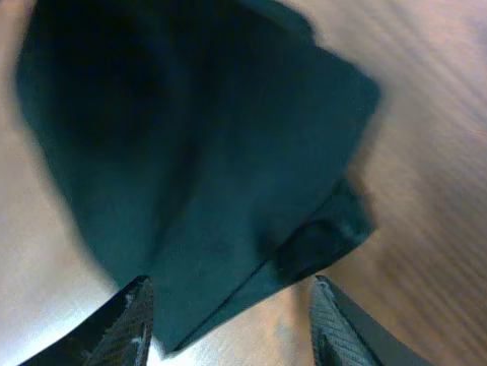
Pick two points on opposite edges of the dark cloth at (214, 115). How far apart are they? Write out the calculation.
Real size ≈ 20.1 cm
Edges: (66, 199), (326, 52)
Size in pixels = √((326 − 66)² + (199 − 52)²) = 299 px
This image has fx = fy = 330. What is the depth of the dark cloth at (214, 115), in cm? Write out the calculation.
Depth = focal length × real size ÷ size in pixels = 330 × 20.1 ÷ 299 = 22.2 cm
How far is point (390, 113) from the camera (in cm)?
21.7
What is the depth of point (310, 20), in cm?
24.3
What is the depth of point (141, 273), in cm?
19.2
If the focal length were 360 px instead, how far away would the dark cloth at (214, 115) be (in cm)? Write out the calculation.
Depth = focal length × real size ÷ size in pixels = 360 × 20.1 ÷ 299 = 24.2 cm
